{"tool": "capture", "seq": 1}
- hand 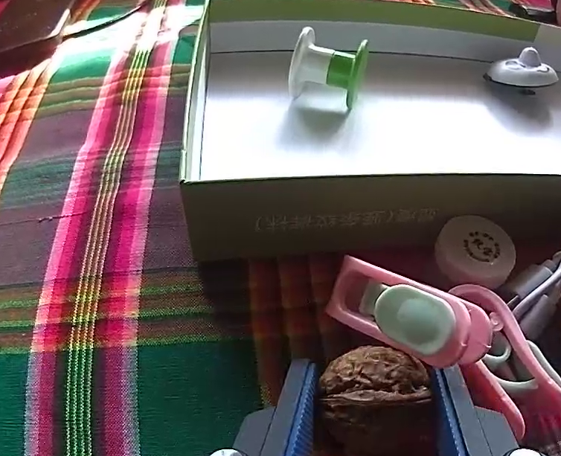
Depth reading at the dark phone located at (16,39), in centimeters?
25.3
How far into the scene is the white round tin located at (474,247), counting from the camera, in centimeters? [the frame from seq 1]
13.6
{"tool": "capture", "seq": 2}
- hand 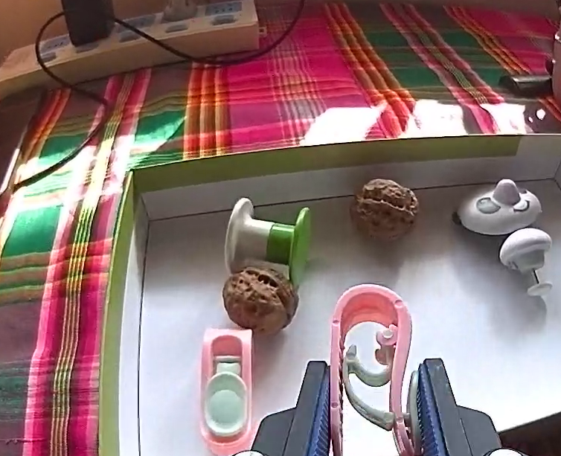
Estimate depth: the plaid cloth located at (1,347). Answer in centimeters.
19.0
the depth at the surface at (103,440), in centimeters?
12.4
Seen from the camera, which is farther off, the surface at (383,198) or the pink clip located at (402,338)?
surface at (383,198)
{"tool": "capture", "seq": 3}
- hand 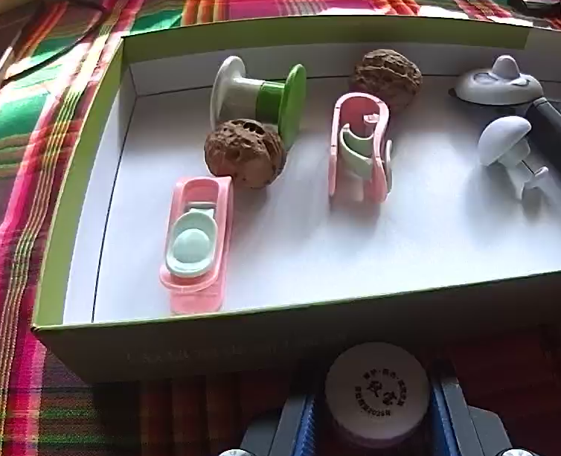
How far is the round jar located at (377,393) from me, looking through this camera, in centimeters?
10.4
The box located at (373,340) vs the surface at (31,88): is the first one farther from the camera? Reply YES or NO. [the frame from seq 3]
NO
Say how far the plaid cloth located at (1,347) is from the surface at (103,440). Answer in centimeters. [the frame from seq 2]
10.6
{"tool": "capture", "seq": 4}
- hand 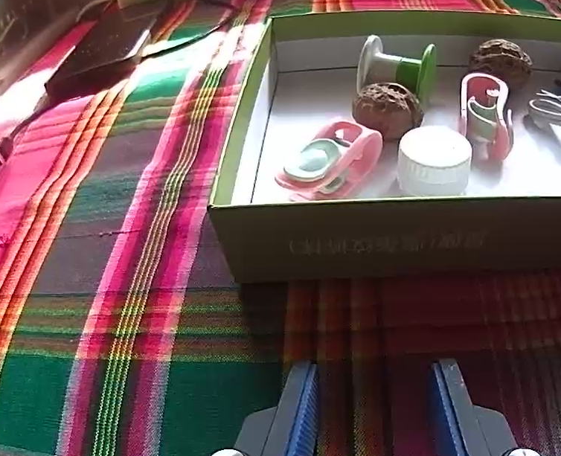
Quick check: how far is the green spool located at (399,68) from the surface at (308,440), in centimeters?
15.9
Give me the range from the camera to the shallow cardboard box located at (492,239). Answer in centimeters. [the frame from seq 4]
12.6
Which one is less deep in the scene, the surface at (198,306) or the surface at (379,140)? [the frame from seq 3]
surface at (198,306)
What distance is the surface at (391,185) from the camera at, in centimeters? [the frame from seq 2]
20.1
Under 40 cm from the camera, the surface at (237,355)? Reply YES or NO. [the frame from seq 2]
YES
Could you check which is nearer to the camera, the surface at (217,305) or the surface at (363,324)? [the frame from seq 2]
surface at (363,324)
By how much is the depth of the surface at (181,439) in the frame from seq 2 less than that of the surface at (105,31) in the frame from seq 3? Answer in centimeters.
12.0
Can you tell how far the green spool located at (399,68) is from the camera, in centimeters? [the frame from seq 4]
19.1
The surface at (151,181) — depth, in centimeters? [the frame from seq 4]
20.4
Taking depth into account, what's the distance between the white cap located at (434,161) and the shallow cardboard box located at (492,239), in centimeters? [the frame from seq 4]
3.8
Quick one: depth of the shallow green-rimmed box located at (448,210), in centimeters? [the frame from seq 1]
14.3
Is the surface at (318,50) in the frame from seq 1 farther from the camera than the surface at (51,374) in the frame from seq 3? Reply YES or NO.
YES
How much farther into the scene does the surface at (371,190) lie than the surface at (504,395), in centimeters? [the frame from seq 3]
4.2
